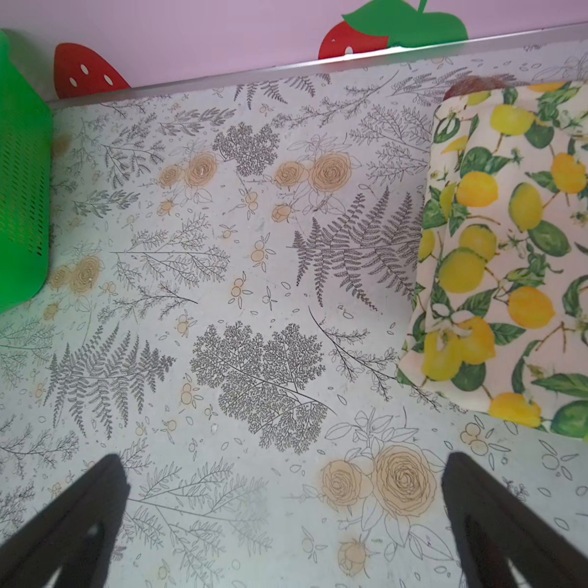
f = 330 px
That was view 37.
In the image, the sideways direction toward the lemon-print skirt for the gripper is right.
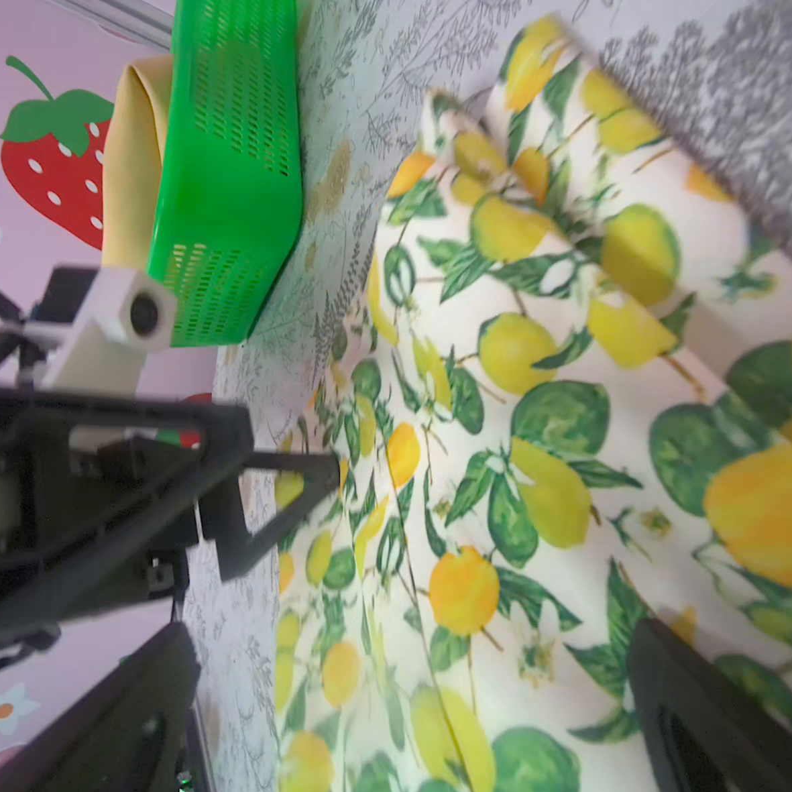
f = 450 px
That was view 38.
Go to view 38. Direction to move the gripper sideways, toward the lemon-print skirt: right.
